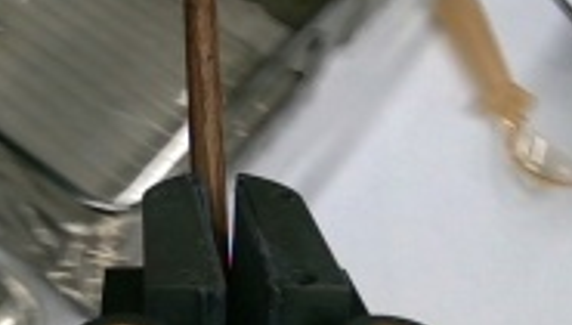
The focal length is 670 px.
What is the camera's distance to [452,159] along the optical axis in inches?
12.21

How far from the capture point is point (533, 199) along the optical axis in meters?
0.309

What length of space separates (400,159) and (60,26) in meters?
0.161

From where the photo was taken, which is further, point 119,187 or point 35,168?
point 119,187

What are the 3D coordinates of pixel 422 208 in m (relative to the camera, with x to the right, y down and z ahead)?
(0.054, 0.019, 0.290)

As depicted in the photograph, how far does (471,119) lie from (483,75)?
23 mm

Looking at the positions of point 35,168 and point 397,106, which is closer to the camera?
point 35,168

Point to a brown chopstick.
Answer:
(199, 20)

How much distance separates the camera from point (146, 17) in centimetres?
30.9

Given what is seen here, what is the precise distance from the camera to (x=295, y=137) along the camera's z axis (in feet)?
0.959

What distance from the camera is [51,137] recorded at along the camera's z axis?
0.259 m

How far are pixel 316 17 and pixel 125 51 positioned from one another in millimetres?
106

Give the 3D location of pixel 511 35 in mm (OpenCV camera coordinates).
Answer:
(111, -64, 369)

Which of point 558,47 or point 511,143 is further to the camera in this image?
point 558,47

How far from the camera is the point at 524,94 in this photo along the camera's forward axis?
0.331 m

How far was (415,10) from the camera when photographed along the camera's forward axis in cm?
36.2

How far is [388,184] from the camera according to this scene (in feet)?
0.958
